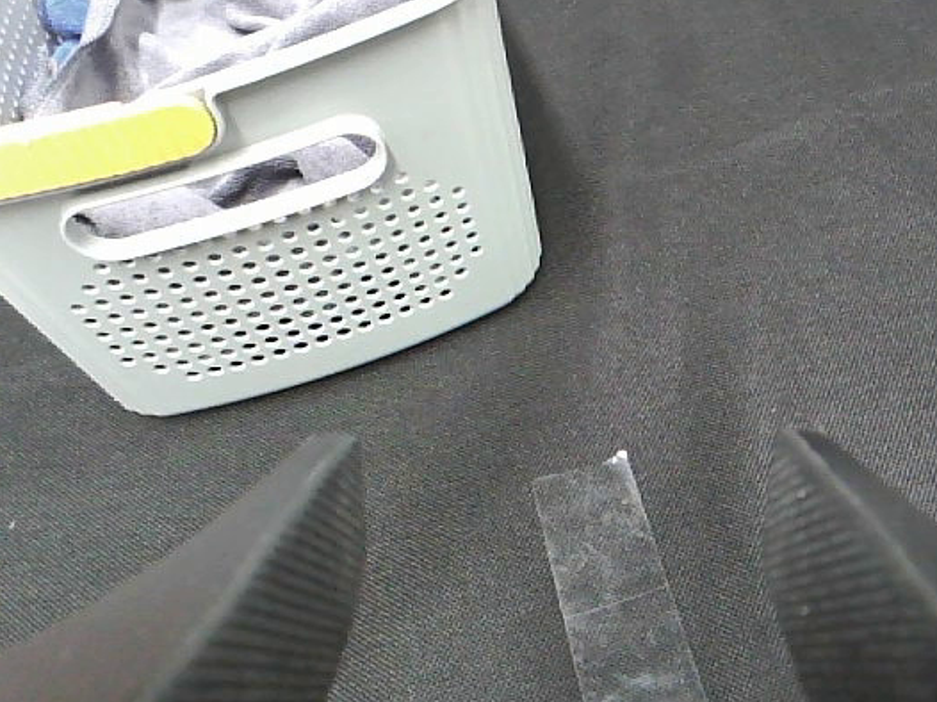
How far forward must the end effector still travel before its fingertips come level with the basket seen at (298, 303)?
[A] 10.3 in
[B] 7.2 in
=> A
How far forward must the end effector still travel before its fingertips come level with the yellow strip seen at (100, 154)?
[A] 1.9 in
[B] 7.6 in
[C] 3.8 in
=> B
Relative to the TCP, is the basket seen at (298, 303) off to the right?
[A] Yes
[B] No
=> B
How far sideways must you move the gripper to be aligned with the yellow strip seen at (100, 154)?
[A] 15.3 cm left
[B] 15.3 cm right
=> A
